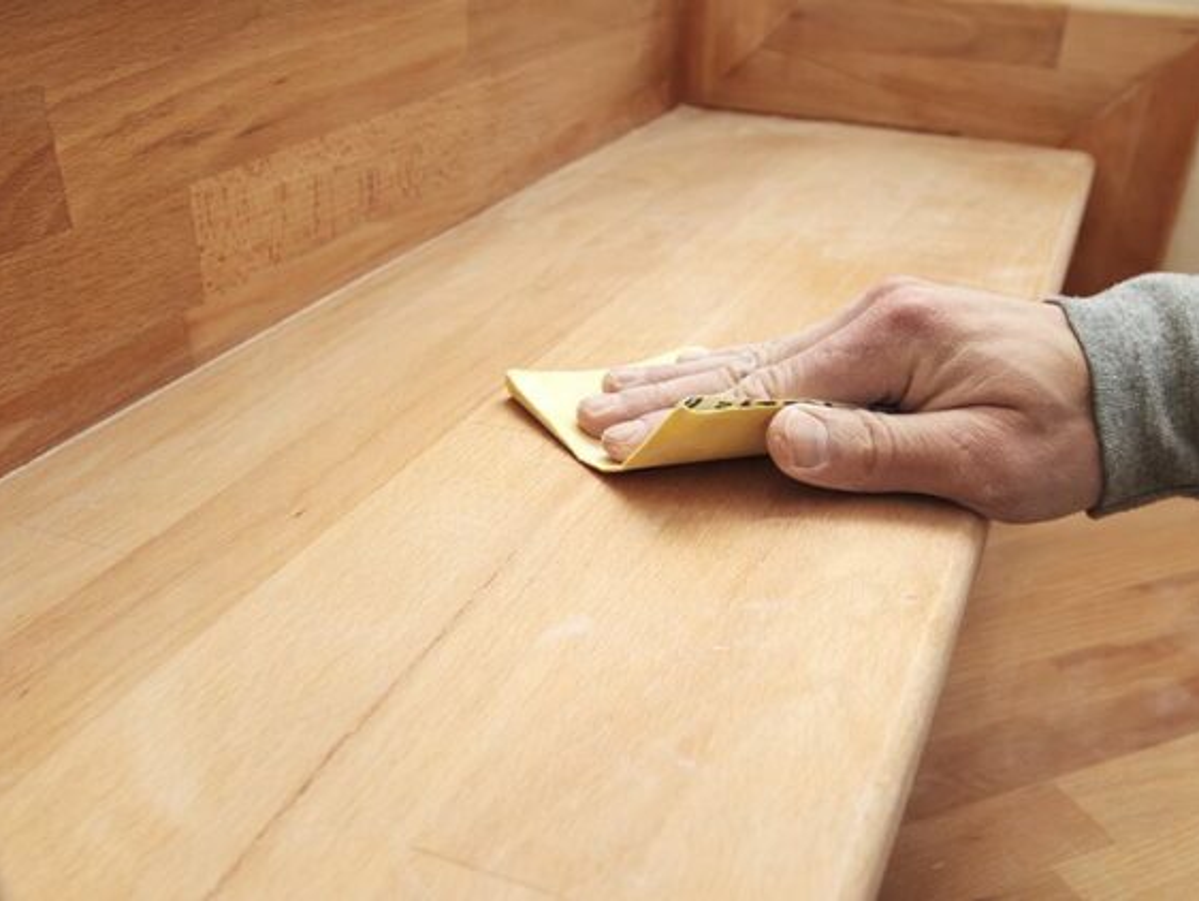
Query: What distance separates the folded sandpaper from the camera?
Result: 47.7 cm.
